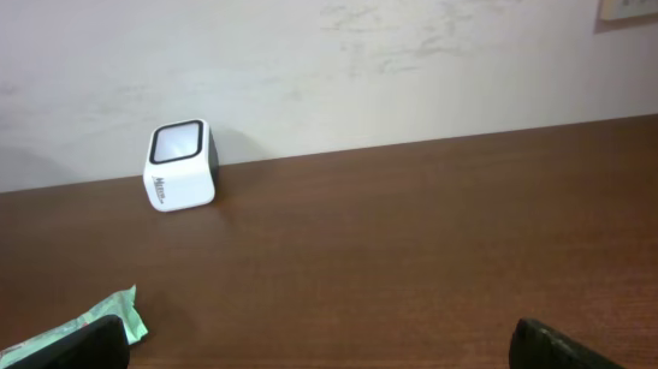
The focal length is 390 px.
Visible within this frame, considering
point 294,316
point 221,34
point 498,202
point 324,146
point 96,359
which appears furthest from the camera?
point 324,146

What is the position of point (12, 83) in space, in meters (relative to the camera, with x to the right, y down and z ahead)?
(-0.508, -0.162, 0.608)

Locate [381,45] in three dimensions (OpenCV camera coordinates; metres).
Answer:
(0.075, -0.199, 0.565)

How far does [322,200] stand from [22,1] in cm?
52.5

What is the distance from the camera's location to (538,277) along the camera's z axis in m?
0.334

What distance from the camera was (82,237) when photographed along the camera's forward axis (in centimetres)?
51.3

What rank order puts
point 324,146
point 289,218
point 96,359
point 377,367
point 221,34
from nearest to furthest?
1. point 96,359
2. point 377,367
3. point 289,218
4. point 221,34
5. point 324,146

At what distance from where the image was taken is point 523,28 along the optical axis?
54.8cm

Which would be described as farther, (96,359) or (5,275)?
(5,275)

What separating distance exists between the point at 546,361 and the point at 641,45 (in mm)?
652

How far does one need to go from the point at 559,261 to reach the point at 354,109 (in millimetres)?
360

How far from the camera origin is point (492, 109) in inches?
23.69

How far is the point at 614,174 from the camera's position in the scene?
0.459 metres

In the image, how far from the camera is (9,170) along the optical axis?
680 mm

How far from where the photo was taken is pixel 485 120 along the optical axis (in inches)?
23.96

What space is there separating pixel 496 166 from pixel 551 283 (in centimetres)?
22.1

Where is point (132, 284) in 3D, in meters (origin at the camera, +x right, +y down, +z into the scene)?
(-0.210, 0.107, 0.407)

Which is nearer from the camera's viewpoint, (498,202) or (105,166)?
(498,202)

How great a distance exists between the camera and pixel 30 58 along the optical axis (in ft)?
1.935

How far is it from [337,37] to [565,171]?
0.347m

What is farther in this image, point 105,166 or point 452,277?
point 105,166

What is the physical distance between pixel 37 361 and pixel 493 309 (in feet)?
1.025

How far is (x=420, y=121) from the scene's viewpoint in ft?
2.016
